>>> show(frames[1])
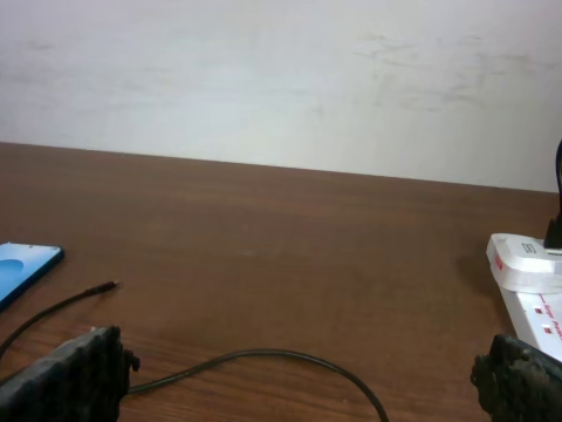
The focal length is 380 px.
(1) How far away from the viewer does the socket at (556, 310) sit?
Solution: 30.3 cm
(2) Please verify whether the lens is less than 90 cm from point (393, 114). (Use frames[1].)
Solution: Yes
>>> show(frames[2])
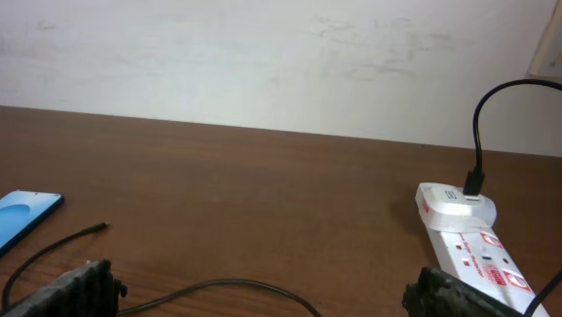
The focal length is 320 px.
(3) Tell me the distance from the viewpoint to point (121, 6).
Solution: 56.3 cm
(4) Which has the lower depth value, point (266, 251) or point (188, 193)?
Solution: Point (266, 251)
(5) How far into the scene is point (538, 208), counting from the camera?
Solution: 44.4 cm
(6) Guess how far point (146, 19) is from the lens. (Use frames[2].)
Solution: 56.9 cm
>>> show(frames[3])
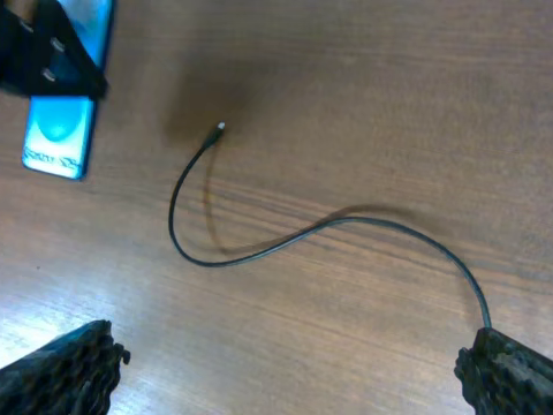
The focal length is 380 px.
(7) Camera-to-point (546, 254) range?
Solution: 26.9 cm
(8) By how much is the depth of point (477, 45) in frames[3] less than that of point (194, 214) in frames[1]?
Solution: 20.1 cm
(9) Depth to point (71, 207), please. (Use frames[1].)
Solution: 52.6 cm
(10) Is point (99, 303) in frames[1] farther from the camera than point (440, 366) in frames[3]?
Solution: Yes
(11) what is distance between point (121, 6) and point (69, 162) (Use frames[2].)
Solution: 29.7 cm
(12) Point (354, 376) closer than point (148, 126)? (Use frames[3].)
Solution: Yes
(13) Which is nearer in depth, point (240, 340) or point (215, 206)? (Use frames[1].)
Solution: Point (240, 340)
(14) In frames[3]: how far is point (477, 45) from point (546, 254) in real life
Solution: 18.0 cm
